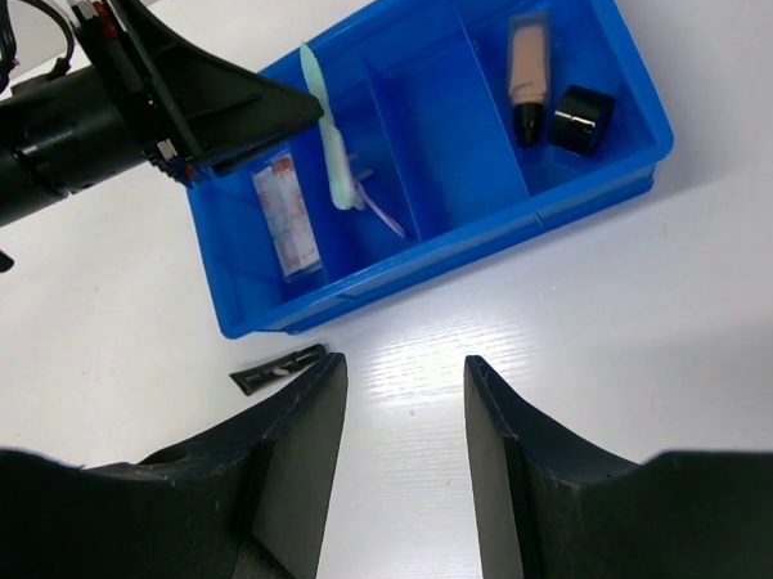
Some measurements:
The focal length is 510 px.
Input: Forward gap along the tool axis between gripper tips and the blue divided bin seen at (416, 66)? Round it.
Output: About 14 inches, forward only.
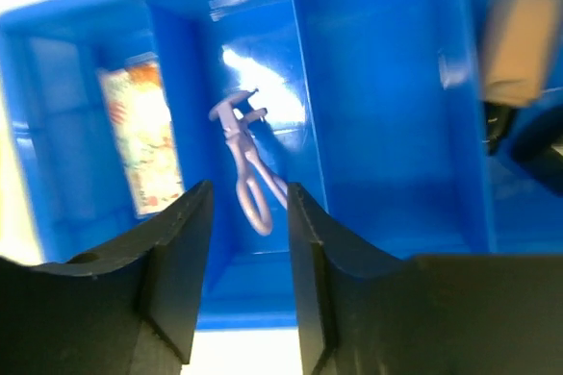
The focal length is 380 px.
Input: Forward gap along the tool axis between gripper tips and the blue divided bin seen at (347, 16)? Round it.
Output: About 5 inches, forward only.
